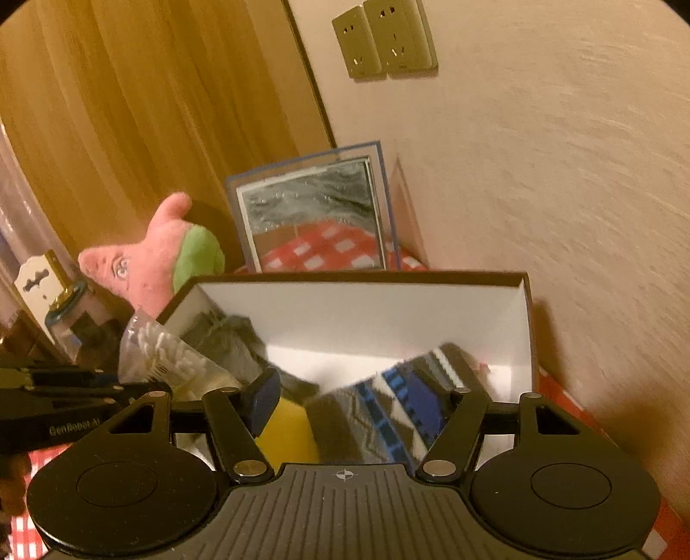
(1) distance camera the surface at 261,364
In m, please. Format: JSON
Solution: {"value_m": 0.353}
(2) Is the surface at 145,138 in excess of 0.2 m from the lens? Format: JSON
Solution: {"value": true}
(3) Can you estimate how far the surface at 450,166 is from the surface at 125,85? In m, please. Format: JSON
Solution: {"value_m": 0.465}
